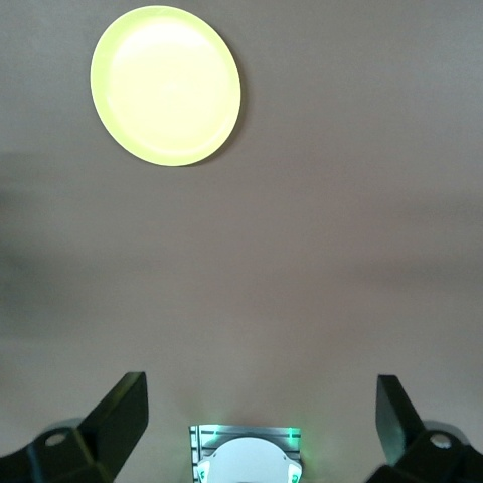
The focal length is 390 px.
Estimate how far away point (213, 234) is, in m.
0.567
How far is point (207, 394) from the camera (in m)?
0.669
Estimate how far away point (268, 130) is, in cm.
51.5
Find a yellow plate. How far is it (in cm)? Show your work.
Pixel: (165, 83)
Opposite edges: (91, 86), (239, 86)
Size in the image = 239 - 91 = 148 px
True size ≈ 18.5 cm
Distance from the camera = focal length × true size / size in the image = 390 × 18.5 / 148 = 48.8 cm
